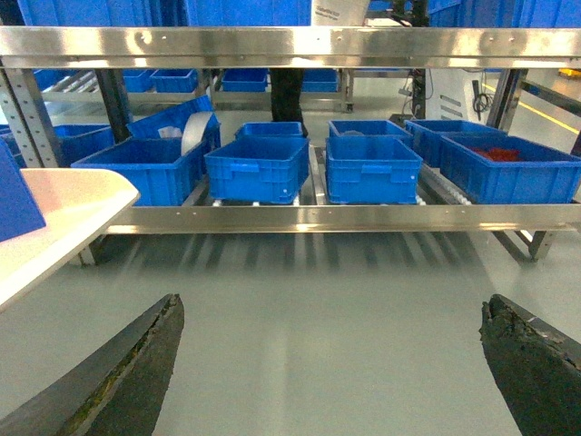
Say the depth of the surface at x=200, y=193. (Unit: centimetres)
approximately 139.7 centimetres
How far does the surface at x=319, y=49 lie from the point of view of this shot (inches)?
approximately 39.7 inches
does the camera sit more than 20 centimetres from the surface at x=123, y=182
yes
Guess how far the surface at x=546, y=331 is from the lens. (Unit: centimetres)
approximately 11.8 centimetres
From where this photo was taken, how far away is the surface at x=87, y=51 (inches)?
approximately 39.3 inches
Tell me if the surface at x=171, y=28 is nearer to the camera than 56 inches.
yes
